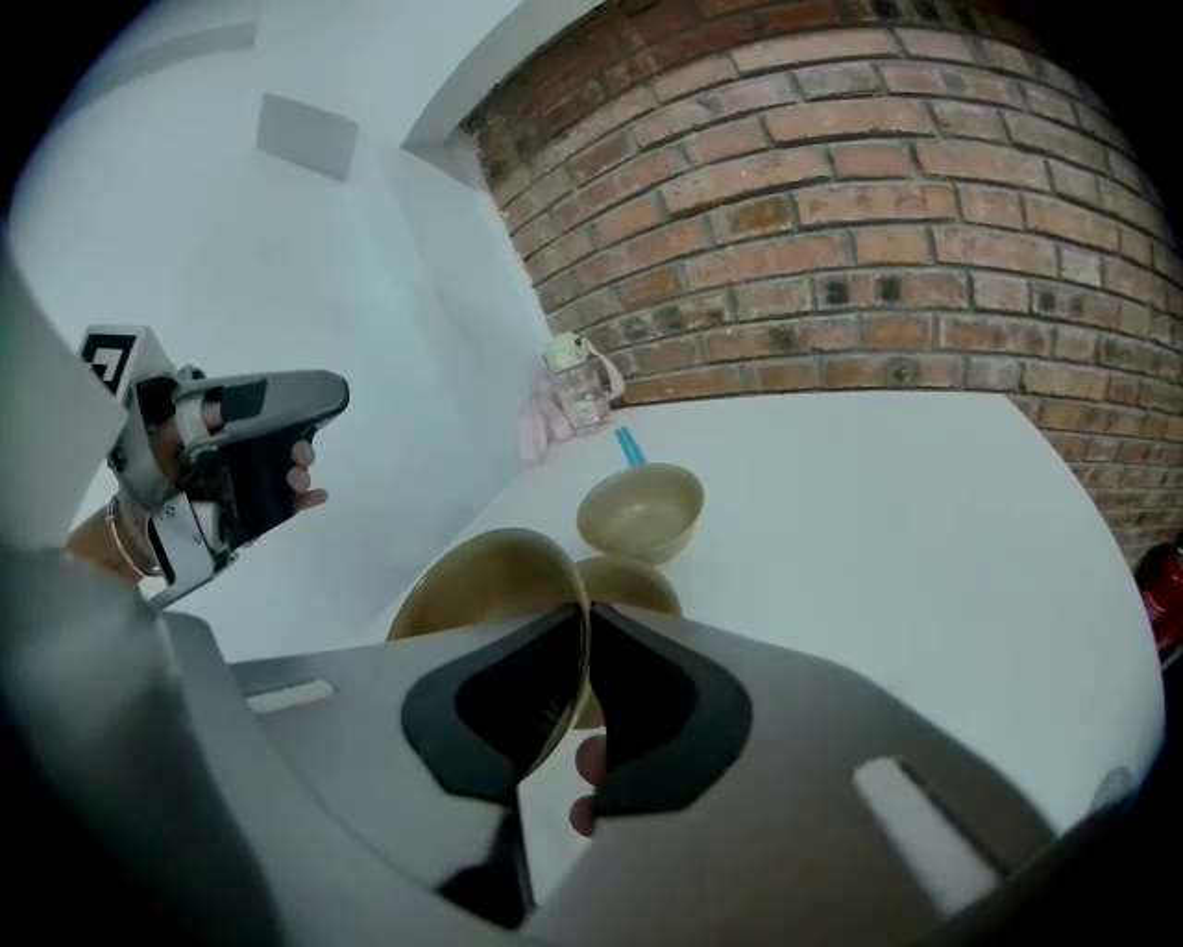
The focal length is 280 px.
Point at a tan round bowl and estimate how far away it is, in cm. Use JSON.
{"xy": [642, 515], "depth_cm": 28.1}
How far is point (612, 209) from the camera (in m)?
0.350
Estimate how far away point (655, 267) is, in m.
0.382
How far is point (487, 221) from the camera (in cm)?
42.6
